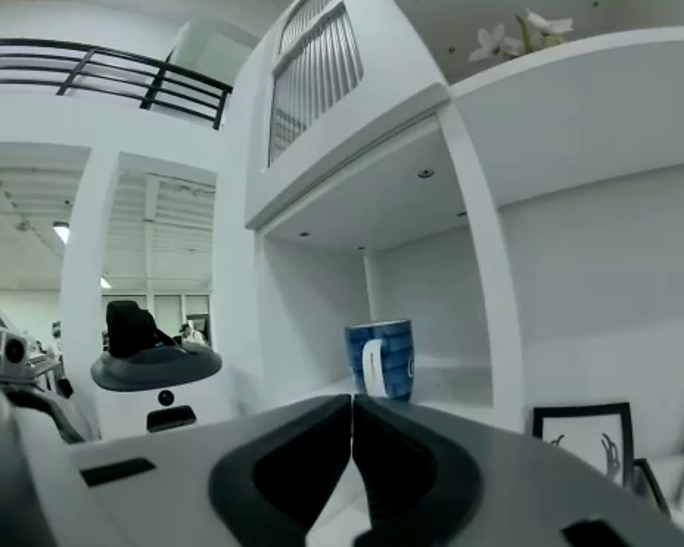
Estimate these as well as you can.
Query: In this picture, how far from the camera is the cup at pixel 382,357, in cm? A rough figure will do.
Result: 21 cm
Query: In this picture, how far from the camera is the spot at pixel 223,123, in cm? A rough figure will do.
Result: 193 cm
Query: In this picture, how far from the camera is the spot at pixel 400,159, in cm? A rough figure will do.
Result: 18 cm
